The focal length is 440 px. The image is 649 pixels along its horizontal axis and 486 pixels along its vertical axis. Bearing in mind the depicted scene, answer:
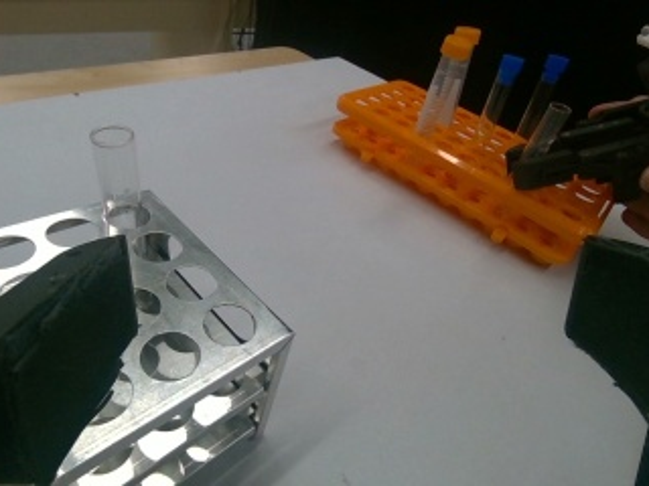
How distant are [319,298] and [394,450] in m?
0.10

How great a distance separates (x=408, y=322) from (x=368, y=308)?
2.7 centimetres

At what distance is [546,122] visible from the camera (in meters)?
0.32

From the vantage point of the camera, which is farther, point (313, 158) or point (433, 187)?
point (313, 158)

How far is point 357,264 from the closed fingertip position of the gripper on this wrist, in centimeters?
19.9

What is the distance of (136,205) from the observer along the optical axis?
0.591 ft

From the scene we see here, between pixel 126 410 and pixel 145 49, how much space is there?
184.3cm

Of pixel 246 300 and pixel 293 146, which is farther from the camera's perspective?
pixel 293 146

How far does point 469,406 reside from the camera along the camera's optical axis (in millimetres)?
244

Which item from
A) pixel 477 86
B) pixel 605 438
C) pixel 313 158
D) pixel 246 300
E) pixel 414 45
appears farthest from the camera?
pixel 414 45

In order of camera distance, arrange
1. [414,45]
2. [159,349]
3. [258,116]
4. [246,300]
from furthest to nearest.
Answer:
[414,45] → [258,116] → [246,300] → [159,349]

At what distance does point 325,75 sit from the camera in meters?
0.59

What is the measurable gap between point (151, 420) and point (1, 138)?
0.31 metres

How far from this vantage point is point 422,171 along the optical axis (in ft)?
1.31

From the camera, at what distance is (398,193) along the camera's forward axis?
0.40m

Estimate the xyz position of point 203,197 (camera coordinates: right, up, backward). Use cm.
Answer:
(-9.1, 3.4, -32.7)

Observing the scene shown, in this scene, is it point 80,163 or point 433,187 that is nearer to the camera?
point 80,163

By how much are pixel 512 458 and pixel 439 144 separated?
0.834ft

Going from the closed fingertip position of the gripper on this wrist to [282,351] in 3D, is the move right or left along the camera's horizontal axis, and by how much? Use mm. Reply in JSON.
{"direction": "left", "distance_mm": 20}

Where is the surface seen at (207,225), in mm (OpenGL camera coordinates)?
(-82, 12, -304)

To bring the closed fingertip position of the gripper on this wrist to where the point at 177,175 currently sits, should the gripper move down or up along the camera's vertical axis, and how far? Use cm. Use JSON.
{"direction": "up", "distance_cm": 6.1}

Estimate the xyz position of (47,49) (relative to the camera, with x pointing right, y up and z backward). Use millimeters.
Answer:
(-928, 650, -1421)

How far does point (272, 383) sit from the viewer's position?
0.17 meters

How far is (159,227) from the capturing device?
18.3cm

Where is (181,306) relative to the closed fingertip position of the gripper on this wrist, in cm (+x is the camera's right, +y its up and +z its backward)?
(-5.5, -1.5, -3.9)

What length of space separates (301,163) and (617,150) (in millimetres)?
240

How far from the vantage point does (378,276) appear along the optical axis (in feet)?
1.01
